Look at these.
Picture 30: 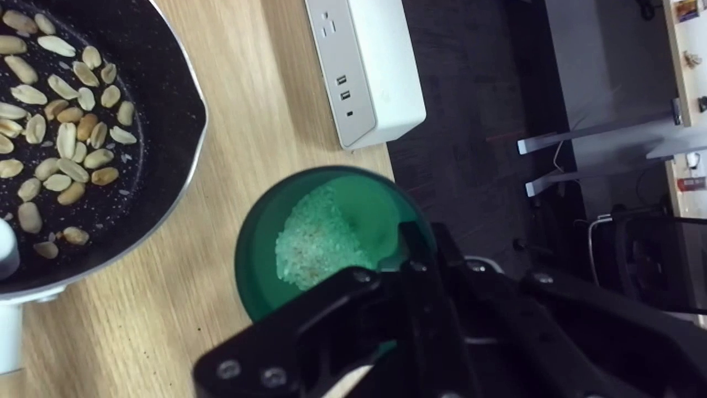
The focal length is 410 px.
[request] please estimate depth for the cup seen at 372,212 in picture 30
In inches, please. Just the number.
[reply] 6.8
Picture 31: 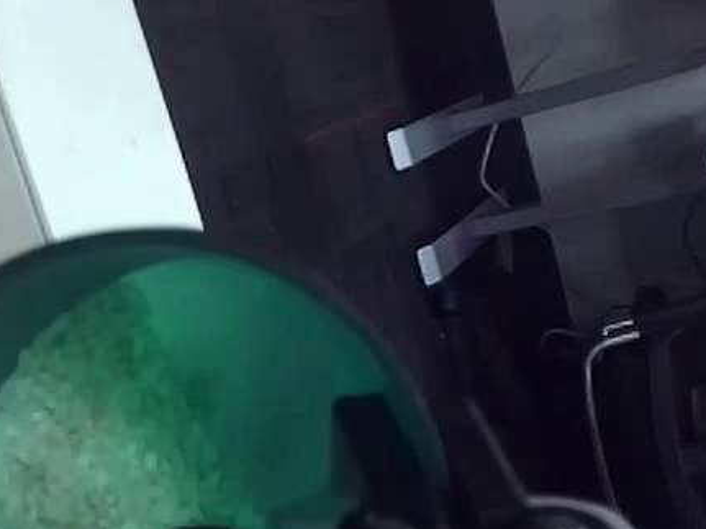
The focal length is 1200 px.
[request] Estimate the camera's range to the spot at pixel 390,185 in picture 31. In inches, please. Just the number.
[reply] 116.6
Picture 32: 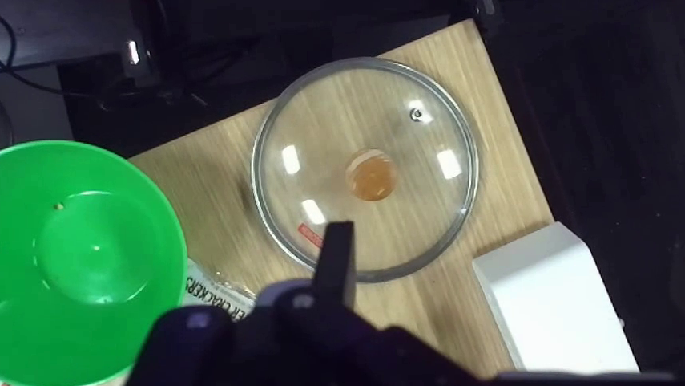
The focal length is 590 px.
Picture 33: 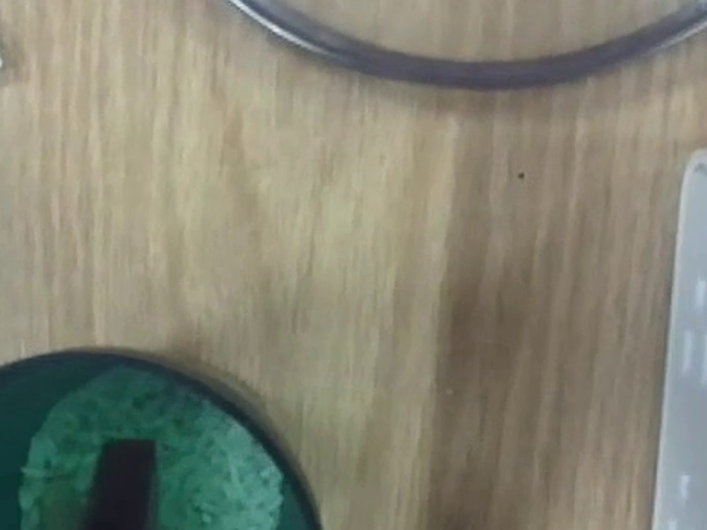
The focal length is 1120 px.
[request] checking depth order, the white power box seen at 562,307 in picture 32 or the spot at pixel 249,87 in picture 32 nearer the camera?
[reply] white power box seen at 562,307 in picture 32
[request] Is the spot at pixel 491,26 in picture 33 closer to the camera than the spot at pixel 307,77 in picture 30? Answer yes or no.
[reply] Yes
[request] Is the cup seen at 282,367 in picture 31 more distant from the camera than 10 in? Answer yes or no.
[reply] No
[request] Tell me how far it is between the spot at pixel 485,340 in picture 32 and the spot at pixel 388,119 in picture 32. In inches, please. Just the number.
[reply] 7.7
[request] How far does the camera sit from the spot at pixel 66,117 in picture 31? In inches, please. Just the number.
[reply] 13.4
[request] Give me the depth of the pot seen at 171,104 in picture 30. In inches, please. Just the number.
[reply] 9.3
